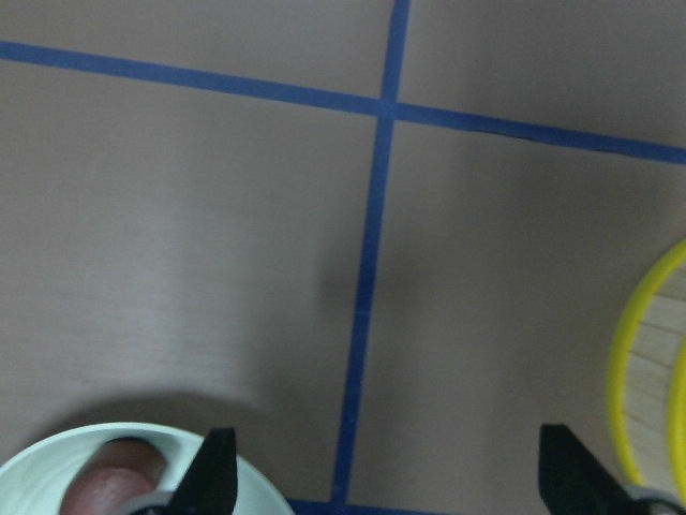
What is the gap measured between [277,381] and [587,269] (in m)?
0.195

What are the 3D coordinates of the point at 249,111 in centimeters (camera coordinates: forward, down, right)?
(27.7, -8.1, -5.5)

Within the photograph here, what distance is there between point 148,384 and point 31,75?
0.183 m

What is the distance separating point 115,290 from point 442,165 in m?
0.199

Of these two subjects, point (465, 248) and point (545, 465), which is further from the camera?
point (465, 248)

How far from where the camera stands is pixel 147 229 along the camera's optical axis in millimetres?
279

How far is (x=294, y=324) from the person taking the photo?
0.287m

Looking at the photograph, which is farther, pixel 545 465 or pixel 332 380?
pixel 332 380

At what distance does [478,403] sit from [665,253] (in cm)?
14.3

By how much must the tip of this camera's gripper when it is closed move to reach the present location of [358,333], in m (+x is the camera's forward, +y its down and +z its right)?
(0.129, -0.014, -0.006)

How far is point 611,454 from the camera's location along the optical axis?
0.303 m

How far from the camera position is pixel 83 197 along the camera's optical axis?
0.905ft

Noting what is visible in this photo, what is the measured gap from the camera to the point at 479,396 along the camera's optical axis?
0.297m

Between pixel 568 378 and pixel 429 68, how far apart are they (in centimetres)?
20.1

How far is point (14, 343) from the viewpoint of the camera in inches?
11.03

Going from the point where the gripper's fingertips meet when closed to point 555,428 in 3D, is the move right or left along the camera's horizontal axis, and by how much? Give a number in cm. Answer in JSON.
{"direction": "right", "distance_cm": 4.7}

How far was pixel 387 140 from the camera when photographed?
28.2 cm

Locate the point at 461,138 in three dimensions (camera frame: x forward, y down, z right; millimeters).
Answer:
(284, -67, 65)

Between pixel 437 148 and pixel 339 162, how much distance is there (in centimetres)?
5.7

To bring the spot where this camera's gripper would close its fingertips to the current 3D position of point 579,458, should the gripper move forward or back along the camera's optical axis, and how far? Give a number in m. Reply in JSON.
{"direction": "back", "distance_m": 0.036}

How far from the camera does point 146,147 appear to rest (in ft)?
0.904

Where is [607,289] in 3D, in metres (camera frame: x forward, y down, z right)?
(0.296, 0.019, 0.155)

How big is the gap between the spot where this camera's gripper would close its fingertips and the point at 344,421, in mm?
139

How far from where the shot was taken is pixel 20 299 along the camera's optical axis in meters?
0.278
